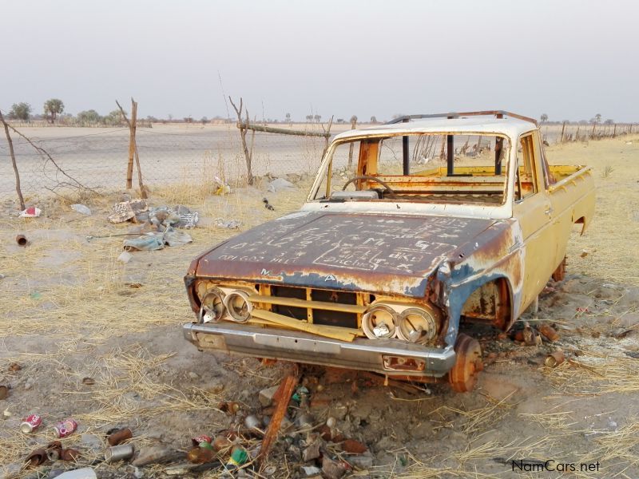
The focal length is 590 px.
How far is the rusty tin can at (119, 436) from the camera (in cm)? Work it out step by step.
Edges: (106, 439), (132, 432)
Actual span: about 15.4 cm
Span in the image = sqrt((132 - 106)^2 + (439 - 432)^2) = 27 px
Depth = focal length * actual span / span in the image = 590 * 15.4 / 27 = 336.5 cm
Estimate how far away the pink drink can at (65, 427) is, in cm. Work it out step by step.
Edges: (54, 434), (76, 422)
Actual span: about 15.0 cm
Span in the image = sqrt((76 - 54)^2 + (434 - 422)^2) = 25 px
Depth = focal length * actual span / span in the image = 590 * 15.0 / 25 = 354.0 cm
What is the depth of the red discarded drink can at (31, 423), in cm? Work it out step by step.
Edges: (20, 423), (41, 423)
Actual span: about 13.0 cm
Span in the image = 41 - 20 = 21 px
Depth = focal length * actual span / span in the image = 590 * 13.0 / 21 = 365.2 cm
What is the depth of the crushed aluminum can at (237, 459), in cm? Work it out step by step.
Edges: (228, 459), (249, 459)
Actual span: about 11.2 cm
Span in the image = 249 - 228 = 21 px
Depth = focal length * actual span / span in the image = 590 * 11.2 / 21 = 314.7 cm
